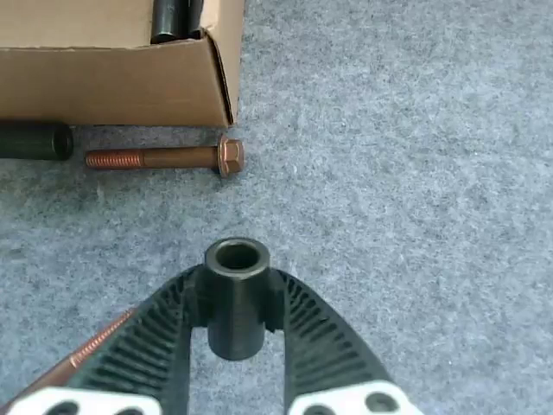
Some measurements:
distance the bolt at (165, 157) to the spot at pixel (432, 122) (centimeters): 13.1
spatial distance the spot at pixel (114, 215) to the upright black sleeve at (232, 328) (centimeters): 10.6
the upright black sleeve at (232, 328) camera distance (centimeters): 11.5
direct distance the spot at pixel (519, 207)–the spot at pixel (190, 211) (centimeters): 15.4
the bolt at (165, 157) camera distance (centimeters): 18.1
